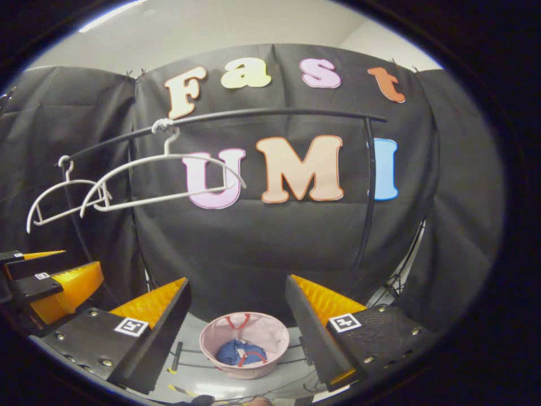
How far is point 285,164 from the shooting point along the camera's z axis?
0.73m

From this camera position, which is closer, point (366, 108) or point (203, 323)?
point (366, 108)

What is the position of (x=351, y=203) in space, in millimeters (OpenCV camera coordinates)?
(356, 0, 732)

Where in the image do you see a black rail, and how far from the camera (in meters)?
(269, 112), 0.332 meters

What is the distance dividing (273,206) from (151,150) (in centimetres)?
72.6

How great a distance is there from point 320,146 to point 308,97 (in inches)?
10.70

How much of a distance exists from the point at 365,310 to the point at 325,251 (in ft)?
2.46

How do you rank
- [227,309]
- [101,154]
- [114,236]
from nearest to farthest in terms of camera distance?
1. [101,154]
2. [114,236]
3. [227,309]

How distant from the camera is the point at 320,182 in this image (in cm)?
73.1

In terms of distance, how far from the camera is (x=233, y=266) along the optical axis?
2.716 feet

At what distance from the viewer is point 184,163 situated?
78.6 centimetres

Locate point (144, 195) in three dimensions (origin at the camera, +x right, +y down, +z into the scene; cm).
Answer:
(-67.2, -5.2, 79.8)

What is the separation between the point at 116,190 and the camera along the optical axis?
667 millimetres

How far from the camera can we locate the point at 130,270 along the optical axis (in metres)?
0.77

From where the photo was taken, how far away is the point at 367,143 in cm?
66.8

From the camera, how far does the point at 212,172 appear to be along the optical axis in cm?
78.1

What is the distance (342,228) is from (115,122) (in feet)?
4.32

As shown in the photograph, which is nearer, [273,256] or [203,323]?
[273,256]

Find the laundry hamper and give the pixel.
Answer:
(243, 344)
